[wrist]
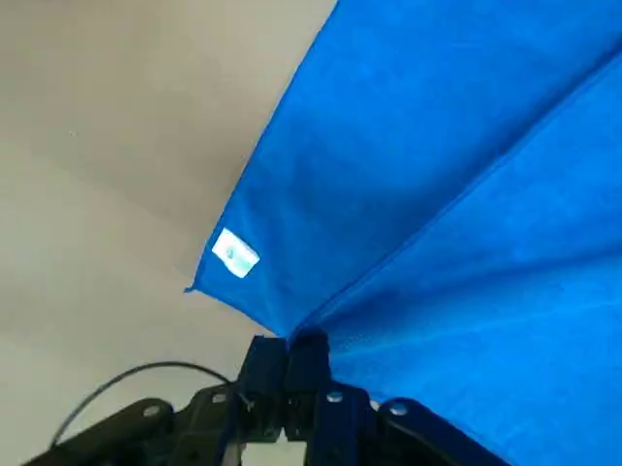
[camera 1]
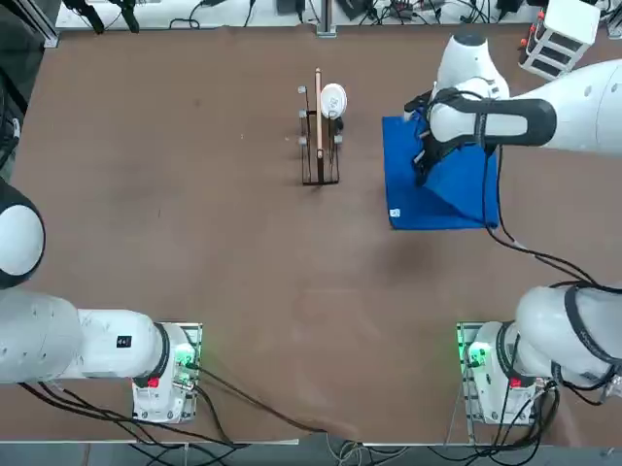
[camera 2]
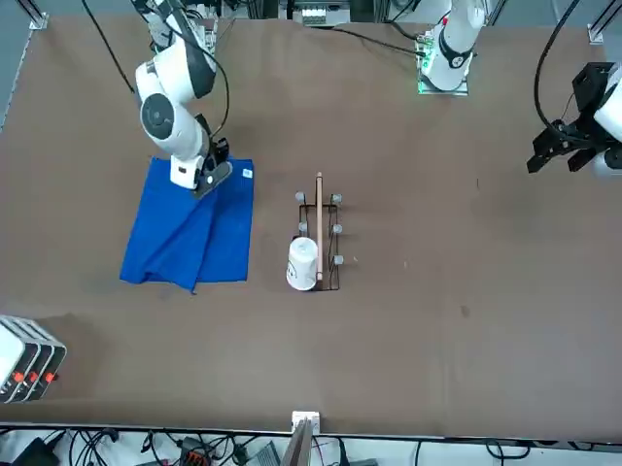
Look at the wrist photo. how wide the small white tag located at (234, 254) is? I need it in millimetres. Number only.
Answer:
33
